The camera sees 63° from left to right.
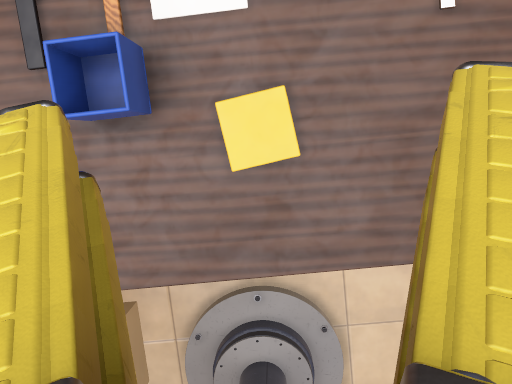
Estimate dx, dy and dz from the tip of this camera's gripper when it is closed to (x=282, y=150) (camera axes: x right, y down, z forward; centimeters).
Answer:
(2.8, -2.4, 29.4)

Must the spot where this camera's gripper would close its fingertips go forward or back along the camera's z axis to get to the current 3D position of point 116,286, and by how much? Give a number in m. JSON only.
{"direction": "back", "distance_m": 0.023}

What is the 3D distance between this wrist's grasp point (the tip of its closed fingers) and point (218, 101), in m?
0.302

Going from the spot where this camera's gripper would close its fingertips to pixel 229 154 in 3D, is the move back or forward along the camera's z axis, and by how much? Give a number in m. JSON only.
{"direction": "forward", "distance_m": 0.296}

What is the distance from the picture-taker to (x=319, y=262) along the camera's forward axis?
46.3 cm

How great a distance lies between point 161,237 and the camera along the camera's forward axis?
46.7 cm

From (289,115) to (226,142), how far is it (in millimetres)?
72

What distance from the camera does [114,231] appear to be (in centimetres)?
46.8

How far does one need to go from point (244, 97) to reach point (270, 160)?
71 mm

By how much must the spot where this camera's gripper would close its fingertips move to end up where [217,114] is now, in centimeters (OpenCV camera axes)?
(-4.1, -6.2, 29.3)

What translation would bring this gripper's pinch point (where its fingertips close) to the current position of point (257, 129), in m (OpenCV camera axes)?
(0.001, -0.046, 0.291)

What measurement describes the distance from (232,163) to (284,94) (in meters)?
0.091

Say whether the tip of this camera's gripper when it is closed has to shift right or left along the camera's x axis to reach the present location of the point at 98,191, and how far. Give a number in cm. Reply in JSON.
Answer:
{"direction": "left", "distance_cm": 5.9}

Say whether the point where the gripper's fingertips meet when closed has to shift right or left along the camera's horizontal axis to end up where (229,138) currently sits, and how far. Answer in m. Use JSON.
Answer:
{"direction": "left", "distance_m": 0.028}

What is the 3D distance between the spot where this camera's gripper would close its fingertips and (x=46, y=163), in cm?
6.8

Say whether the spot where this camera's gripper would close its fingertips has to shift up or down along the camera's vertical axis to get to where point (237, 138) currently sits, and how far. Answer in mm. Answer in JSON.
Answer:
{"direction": "up", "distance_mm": 37}

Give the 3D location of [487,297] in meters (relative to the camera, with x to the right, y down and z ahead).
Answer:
(0.037, 0.017, 0.065)

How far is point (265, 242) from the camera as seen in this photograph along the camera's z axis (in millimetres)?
463

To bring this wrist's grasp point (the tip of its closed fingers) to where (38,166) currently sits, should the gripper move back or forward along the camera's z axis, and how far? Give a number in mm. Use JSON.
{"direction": "back", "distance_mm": 40}

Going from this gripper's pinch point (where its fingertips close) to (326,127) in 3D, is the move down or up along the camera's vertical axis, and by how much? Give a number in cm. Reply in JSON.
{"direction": "up", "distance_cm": 4.9}
